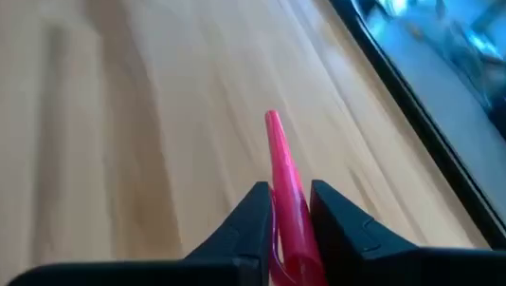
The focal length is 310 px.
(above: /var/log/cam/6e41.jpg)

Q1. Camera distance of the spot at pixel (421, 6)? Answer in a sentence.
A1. From the lens, the spot at pixel (421, 6) is about 321.7 centimetres away.

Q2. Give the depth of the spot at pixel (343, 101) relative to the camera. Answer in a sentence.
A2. From where the picture was taken, the spot at pixel (343, 101) is about 37.5 centimetres away.

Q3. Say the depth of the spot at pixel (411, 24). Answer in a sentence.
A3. The spot at pixel (411, 24) is at a depth of 283.6 centimetres.

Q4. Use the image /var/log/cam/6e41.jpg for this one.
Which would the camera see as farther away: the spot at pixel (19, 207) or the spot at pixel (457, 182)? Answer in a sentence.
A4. Of the spot at pixel (19, 207) and the spot at pixel (457, 182), the one sitting further away is the spot at pixel (457, 182).

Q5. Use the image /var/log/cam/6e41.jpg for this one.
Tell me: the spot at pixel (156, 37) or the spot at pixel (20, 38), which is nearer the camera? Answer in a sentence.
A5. Comparing how far the spot at pixel (156, 37) and the spot at pixel (20, 38) are from the camera, the nearer is the spot at pixel (20, 38).

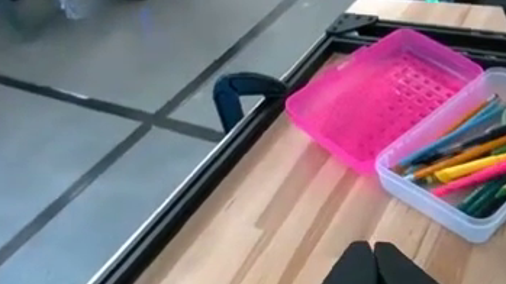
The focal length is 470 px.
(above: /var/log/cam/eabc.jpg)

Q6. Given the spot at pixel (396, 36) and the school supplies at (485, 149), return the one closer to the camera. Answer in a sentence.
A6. Between the spot at pixel (396, 36) and the school supplies at (485, 149), the lens is nearest to the school supplies at (485, 149).

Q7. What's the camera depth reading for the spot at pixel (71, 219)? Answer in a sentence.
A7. Along the camera's viewing axis, the spot at pixel (71, 219) is 182.9 centimetres out.

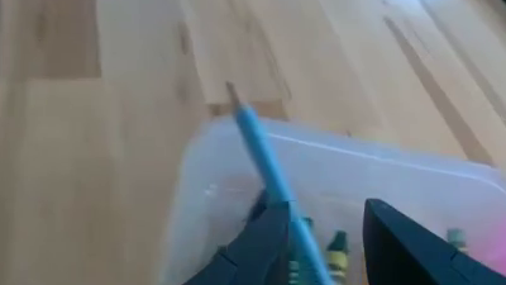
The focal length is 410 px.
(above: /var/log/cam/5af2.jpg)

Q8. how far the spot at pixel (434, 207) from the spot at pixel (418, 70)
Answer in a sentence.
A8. Measured point to point, the spot at pixel (434, 207) and the spot at pixel (418, 70) are 11.3 centimetres apart.

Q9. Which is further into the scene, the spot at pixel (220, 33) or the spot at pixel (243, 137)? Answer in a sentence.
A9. In this photo, of the spot at pixel (220, 33) and the spot at pixel (243, 137), the more distant one is the spot at pixel (220, 33).

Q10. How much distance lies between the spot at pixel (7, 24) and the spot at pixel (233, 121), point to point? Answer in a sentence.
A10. As the crow flies, the spot at pixel (7, 24) to the spot at pixel (233, 121) is 12.5 centimetres.

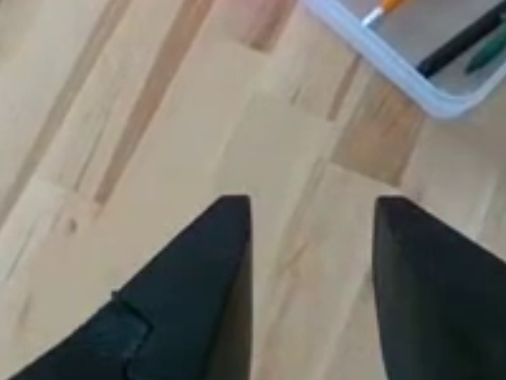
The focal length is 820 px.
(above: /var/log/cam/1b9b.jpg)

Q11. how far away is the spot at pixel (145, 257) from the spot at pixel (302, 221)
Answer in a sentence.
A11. Measured in 3D, the distance from the spot at pixel (302, 221) to the spot at pixel (145, 257) is 8.0 centimetres.

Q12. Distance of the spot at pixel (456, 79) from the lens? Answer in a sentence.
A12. From where the picture was taken, the spot at pixel (456, 79) is about 43.5 centimetres away.

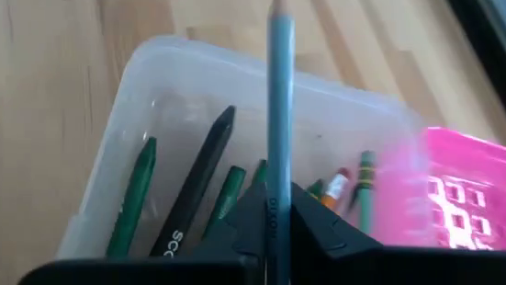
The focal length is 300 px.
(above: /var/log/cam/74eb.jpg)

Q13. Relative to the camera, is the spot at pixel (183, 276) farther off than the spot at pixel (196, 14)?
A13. No.

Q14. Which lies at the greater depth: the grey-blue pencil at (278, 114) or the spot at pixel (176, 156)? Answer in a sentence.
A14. Of the grey-blue pencil at (278, 114) and the spot at pixel (176, 156), the more remote from the camera is the spot at pixel (176, 156).

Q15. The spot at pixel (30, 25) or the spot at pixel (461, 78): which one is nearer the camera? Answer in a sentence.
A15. Of the spot at pixel (30, 25) and the spot at pixel (461, 78), the lower depth value goes to the spot at pixel (30, 25).

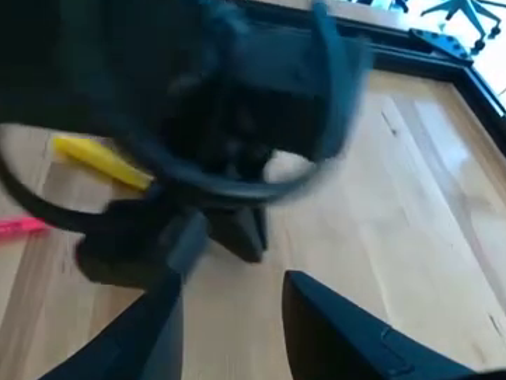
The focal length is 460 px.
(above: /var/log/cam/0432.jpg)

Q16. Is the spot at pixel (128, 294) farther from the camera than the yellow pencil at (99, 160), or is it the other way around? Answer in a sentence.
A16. Of the spot at pixel (128, 294) and the yellow pencil at (99, 160), the more remote from the camera is the yellow pencil at (99, 160).

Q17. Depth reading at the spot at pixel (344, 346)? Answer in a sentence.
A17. The spot at pixel (344, 346) appears at a camera distance of 7.0 centimetres.

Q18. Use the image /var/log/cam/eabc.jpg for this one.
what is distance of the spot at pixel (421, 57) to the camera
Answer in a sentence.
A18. From the lens, the spot at pixel (421, 57) is about 60.8 centimetres away.

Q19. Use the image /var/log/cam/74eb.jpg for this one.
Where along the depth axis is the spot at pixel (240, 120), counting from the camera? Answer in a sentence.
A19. Measured from the camera, the spot at pixel (240, 120) is 15.3 centimetres away.

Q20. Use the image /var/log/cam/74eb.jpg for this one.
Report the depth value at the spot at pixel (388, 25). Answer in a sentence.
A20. The spot at pixel (388, 25) lies at roughly 22.1 centimetres from the camera.

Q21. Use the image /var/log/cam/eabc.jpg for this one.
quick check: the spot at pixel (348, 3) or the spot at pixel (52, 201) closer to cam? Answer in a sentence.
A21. Checking the spot at pixel (348, 3) against the spot at pixel (52, 201), the one with less depth is the spot at pixel (52, 201).

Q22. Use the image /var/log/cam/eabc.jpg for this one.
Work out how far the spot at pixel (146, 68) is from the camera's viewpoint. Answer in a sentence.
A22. The spot at pixel (146, 68) is at a depth of 264.2 centimetres.

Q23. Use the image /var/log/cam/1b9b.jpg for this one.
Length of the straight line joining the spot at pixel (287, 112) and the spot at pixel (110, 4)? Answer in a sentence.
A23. The distance separating the spot at pixel (287, 112) and the spot at pixel (110, 4) is roughly 12.2 centimetres.

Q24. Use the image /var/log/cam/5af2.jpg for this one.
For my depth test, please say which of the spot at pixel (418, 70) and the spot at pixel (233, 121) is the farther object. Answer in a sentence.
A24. Comparing the spot at pixel (233, 121) and the spot at pixel (418, 70), the more distant object is the spot at pixel (418, 70).

